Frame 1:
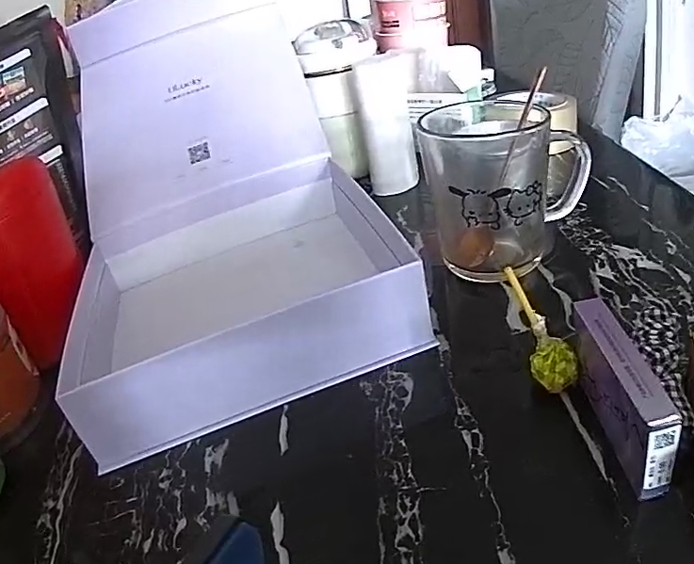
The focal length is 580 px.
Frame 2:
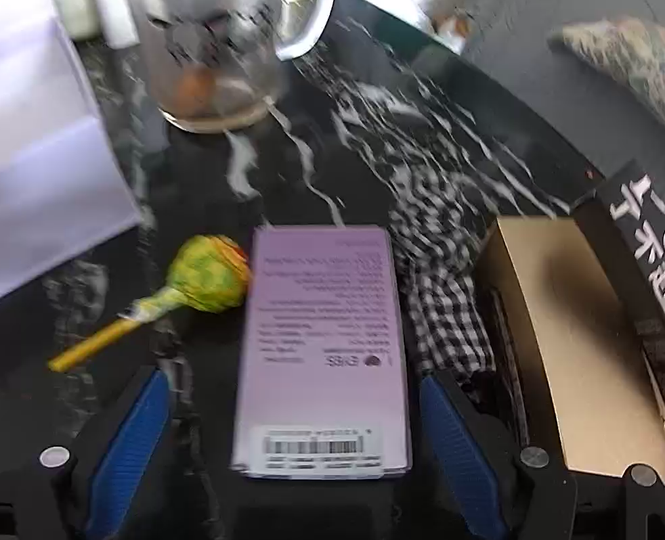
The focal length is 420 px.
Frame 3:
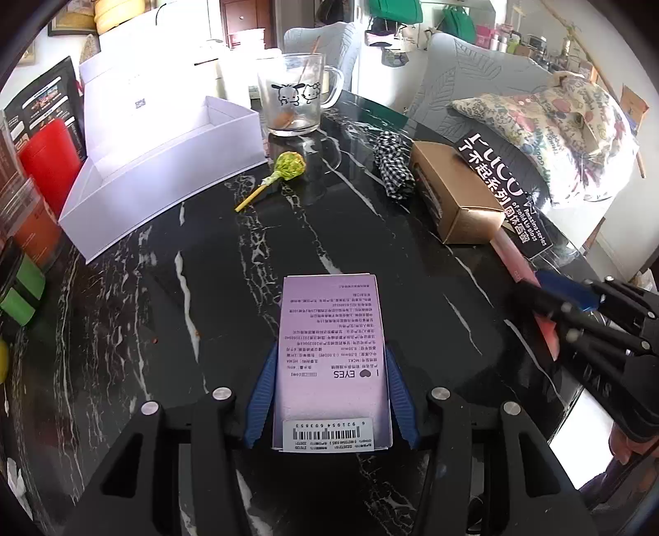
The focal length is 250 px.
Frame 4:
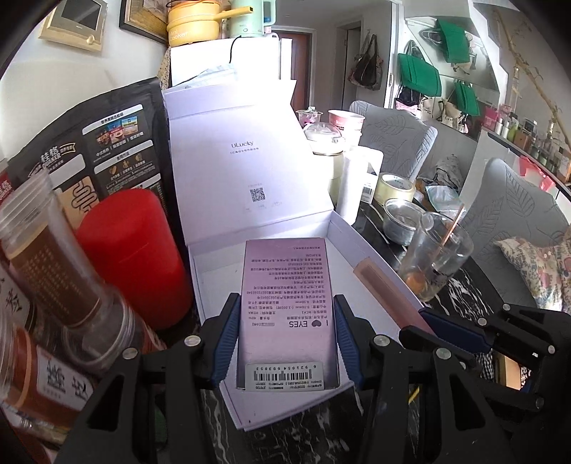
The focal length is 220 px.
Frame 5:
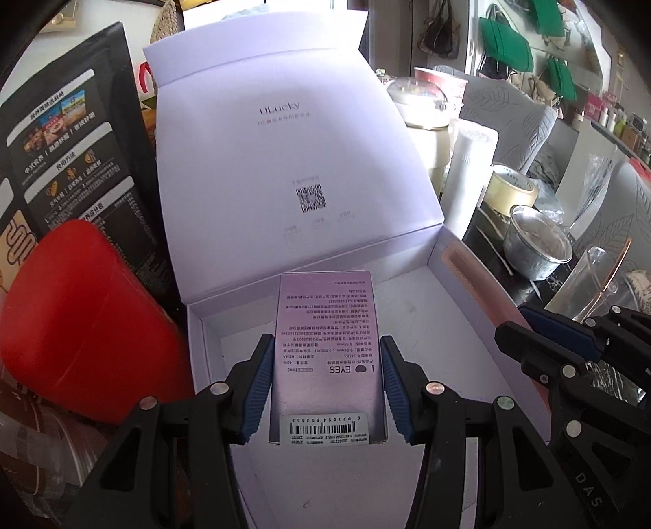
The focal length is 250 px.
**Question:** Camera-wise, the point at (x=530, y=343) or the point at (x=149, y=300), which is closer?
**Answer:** The point at (x=530, y=343)

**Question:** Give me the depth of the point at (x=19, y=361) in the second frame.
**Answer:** 12.9 cm

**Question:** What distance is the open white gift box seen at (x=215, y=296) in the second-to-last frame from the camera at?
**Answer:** 27.4 cm

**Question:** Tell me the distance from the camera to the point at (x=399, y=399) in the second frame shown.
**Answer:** 11.7 cm

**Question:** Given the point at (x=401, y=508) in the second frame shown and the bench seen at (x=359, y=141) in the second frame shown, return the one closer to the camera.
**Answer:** The point at (x=401, y=508) in the second frame shown

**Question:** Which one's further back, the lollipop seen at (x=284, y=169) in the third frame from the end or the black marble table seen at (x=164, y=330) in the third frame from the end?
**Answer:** The lollipop

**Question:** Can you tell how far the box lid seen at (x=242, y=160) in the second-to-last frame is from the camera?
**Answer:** 30.7 cm

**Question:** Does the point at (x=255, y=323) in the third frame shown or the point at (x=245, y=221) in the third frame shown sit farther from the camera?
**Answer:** The point at (x=245, y=221) in the third frame shown

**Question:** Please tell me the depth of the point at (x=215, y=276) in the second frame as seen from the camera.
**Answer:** 13.3 cm

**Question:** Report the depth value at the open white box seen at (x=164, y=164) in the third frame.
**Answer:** 17.2 cm

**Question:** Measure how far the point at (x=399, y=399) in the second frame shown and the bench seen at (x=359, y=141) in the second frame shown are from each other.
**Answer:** 14.6 cm

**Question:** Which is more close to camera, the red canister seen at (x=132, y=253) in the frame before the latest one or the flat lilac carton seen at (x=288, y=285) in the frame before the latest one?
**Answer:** The flat lilac carton

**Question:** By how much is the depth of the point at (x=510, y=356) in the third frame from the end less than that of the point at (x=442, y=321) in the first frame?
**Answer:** 24.1 cm

